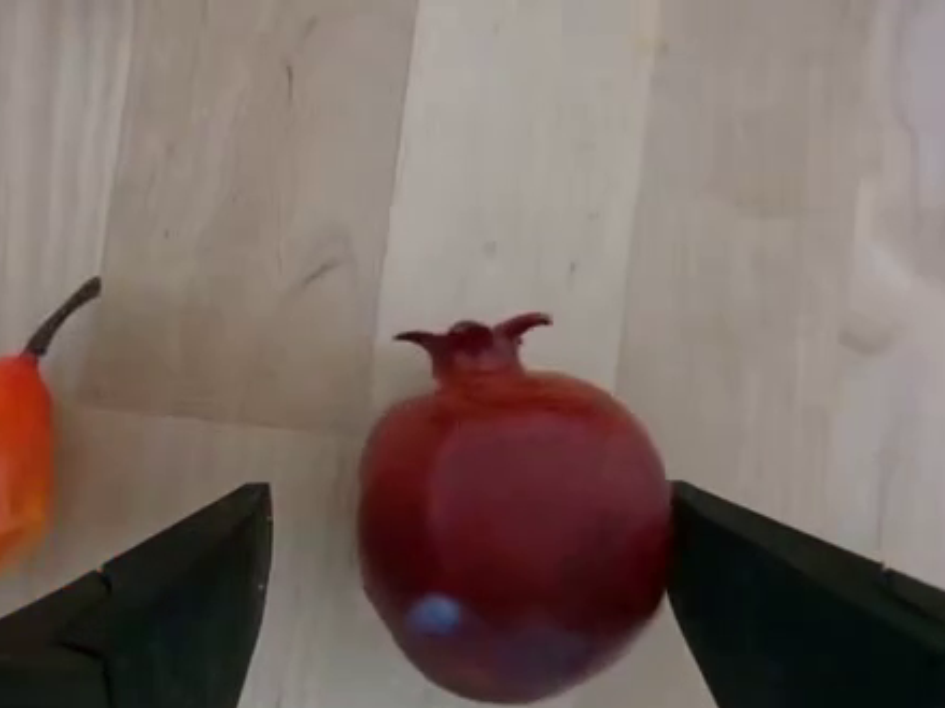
[request] width of the dark red ball at (513, 530)?
[reply] 0.044 meters.
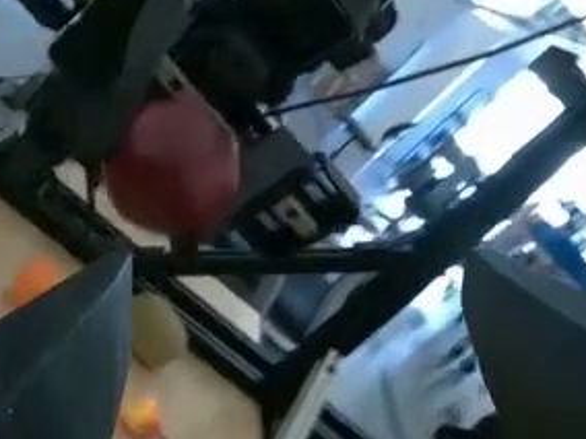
[request] width of the ball at (174, 165)?
[reply] 0.047 meters.
